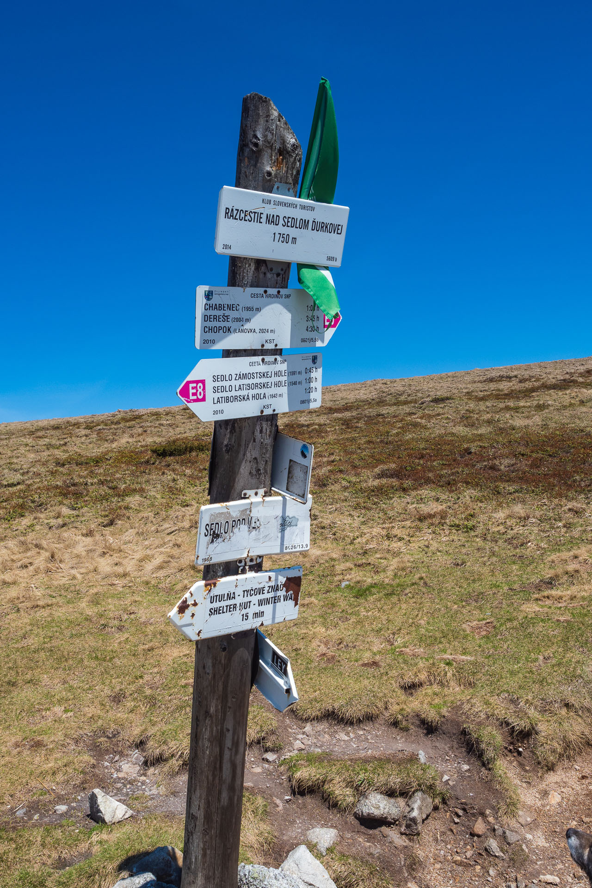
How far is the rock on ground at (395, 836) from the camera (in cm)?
532.8
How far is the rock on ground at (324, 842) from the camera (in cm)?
532.4
